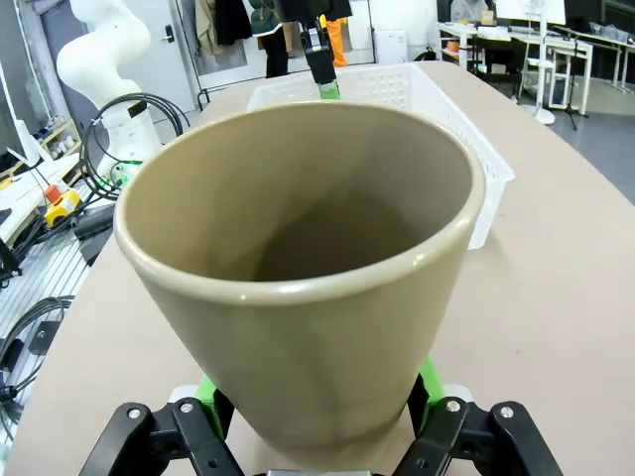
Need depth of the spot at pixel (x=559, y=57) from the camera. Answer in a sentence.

The spot at pixel (x=559, y=57) lies at roughly 7.7 feet from the camera.

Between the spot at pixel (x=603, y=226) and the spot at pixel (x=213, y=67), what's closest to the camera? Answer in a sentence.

Looking at the spot at pixel (x=603, y=226) and the spot at pixel (x=213, y=67), what sits nearer the lens is the spot at pixel (x=603, y=226).

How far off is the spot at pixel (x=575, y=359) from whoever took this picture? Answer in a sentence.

The scene depth at the spot at pixel (x=575, y=359) is 0.6 feet.

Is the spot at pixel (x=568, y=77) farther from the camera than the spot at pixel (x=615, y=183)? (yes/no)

Yes.

